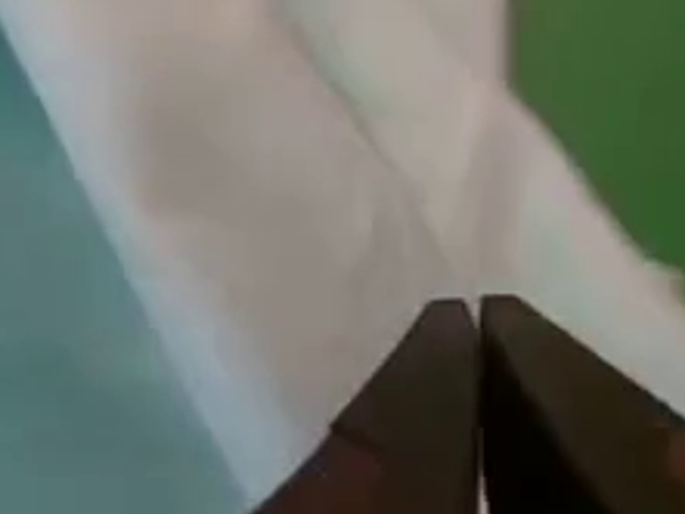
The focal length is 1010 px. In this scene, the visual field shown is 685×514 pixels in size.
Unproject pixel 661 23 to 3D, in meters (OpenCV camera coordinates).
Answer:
(0.071, -0.052, 0.218)

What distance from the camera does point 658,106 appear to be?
0.212 m

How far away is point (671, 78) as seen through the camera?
0.704 feet

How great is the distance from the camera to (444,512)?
63 millimetres

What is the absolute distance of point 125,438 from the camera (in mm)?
164

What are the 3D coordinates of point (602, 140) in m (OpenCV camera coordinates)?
(0.054, -0.024, 0.206)

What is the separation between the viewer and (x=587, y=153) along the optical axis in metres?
0.204

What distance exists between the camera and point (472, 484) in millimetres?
72

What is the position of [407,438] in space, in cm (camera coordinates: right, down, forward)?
(0.5, 1.3, 7.3)

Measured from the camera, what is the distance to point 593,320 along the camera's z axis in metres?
0.182

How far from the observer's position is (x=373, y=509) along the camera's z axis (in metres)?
0.063

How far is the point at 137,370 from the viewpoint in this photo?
0.166 m
